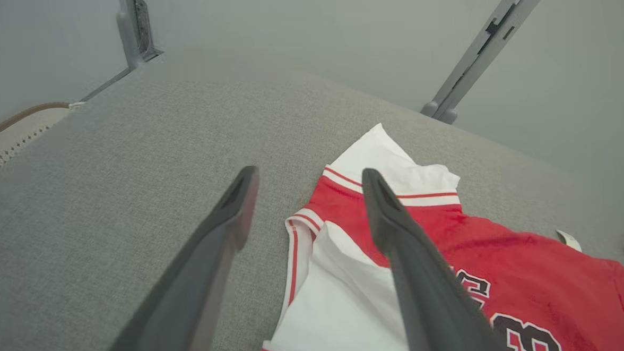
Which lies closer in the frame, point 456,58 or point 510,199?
point 510,199

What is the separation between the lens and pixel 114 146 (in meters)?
0.27

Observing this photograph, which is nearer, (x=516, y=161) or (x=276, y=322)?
(x=276, y=322)

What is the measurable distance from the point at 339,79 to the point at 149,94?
2.040 feet

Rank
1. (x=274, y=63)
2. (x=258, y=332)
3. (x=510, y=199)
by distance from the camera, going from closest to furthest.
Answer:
(x=258, y=332) → (x=510, y=199) → (x=274, y=63)

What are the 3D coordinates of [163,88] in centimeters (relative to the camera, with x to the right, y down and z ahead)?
(-20.7, -12.1, 34.5)

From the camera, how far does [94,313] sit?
0.608ft

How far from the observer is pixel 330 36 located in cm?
74.6

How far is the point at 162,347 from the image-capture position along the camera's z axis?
0.05 metres

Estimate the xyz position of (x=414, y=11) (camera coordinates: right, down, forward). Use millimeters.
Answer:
(270, -432, 660)

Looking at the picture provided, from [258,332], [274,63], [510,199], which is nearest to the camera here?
[258,332]

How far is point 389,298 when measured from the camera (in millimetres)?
209

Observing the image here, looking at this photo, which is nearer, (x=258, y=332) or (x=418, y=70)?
(x=258, y=332)

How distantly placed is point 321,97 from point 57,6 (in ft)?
2.01

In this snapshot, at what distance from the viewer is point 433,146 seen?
408 mm

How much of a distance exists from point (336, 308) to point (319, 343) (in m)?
0.03

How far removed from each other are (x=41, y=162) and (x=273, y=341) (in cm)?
28.5

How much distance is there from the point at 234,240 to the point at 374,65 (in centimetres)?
81.5

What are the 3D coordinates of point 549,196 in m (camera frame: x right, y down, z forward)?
(0.374, 0.034, 0.408)

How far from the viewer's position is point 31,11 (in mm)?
437

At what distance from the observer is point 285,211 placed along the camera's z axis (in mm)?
267

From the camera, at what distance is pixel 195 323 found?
0.186ft

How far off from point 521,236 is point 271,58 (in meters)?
0.46
